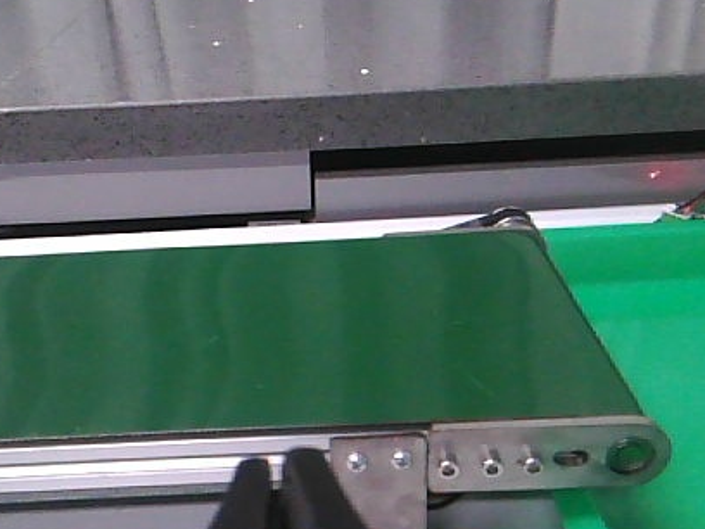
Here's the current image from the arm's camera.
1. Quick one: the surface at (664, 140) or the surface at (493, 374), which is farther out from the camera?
the surface at (664, 140)
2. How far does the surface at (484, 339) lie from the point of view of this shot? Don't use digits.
three hundred forty-four millimetres
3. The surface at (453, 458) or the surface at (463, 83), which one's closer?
the surface at (453, 458)
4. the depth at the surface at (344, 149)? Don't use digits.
five hundred eighty-six millimetres
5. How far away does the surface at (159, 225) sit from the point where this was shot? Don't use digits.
six hundred nineteen millimetres
